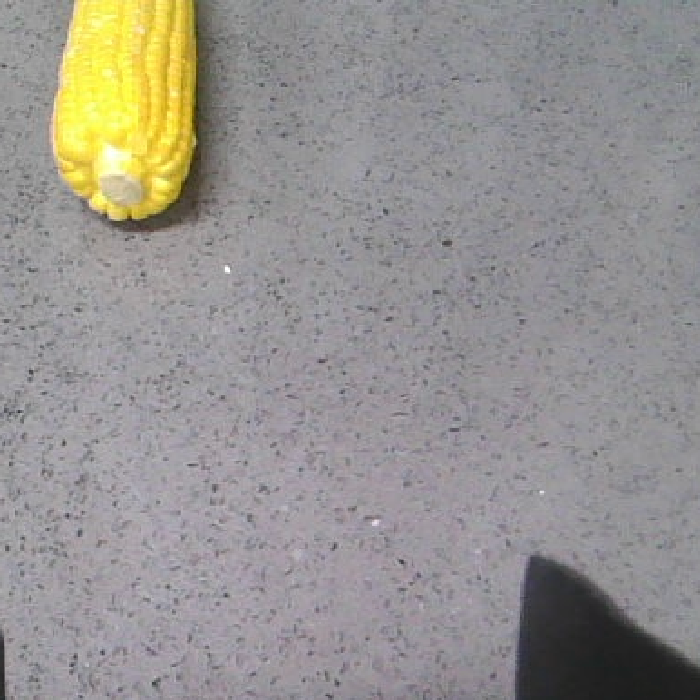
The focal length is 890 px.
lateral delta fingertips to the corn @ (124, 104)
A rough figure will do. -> 5 centimetres left
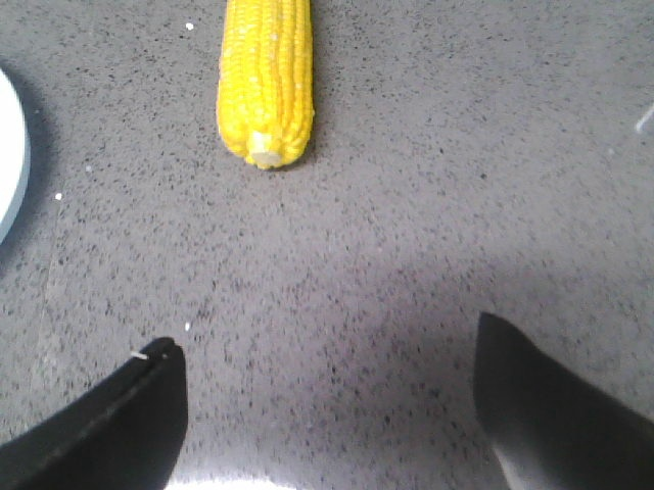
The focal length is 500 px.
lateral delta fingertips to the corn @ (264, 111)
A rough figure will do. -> 3 centimetres left
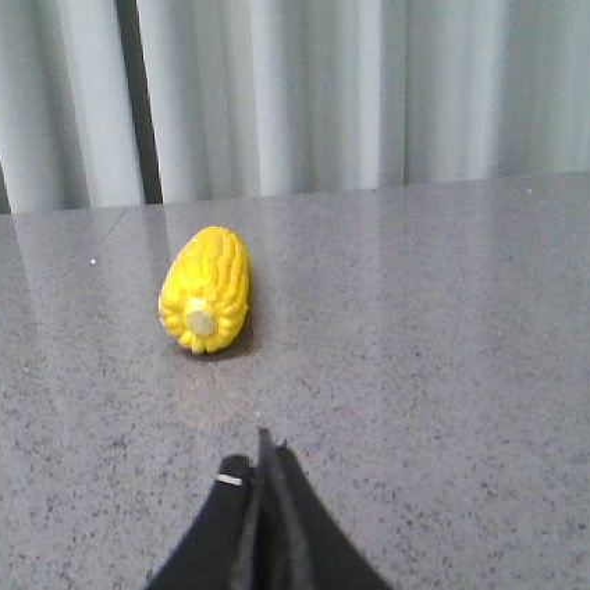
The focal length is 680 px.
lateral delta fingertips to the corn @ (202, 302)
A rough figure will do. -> 3 centimetres left
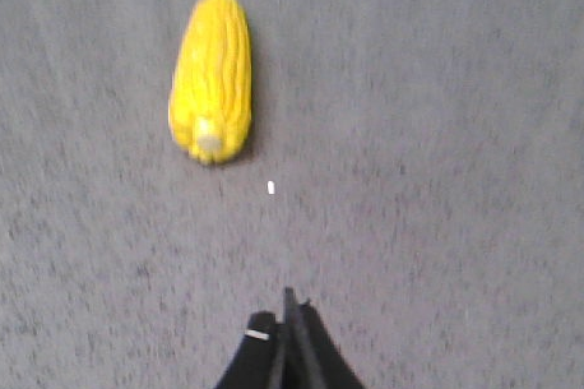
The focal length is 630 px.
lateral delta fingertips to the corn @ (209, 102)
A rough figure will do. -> 4 centimetres left
